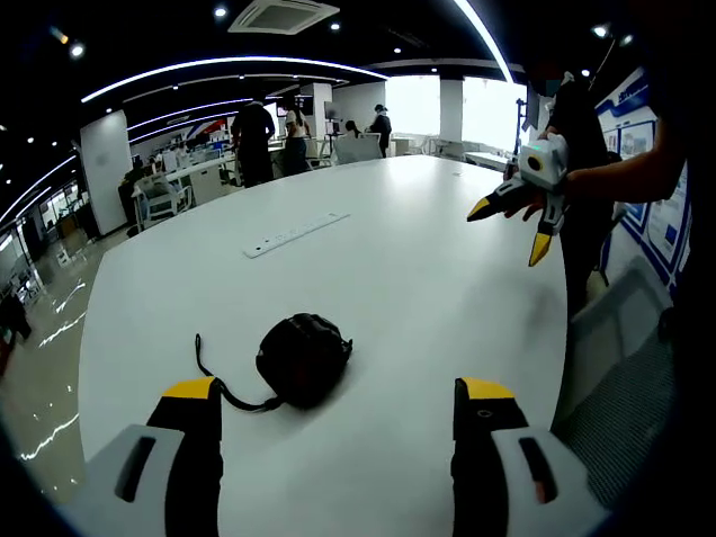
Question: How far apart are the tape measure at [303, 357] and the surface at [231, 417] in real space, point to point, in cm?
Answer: 12

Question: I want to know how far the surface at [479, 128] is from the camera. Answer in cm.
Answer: 411

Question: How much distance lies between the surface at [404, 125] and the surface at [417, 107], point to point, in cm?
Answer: 62

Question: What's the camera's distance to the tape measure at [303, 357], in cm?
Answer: 18

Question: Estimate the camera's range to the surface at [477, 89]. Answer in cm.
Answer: 368

